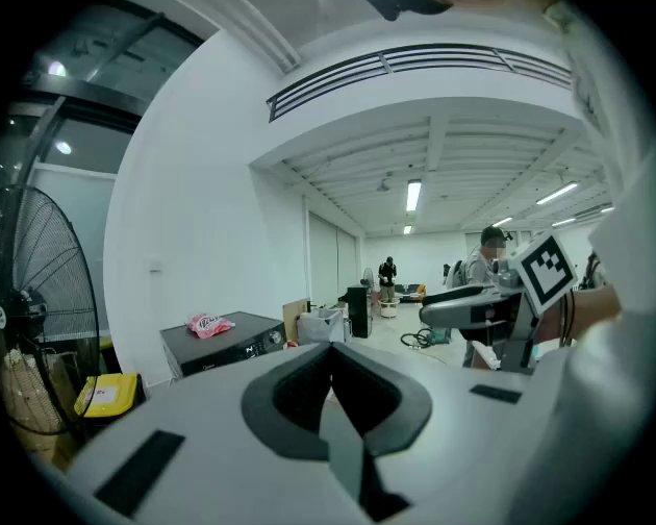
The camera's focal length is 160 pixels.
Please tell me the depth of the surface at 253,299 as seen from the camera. 155.1 centimeters
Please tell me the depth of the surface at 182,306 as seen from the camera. 90.6 centimeters
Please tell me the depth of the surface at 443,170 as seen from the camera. 196.4 centimeters
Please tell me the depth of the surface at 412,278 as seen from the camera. 534.5 centimeters
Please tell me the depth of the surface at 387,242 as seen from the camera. 575.6 centimeters
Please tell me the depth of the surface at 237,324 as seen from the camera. 83.0 centimeters
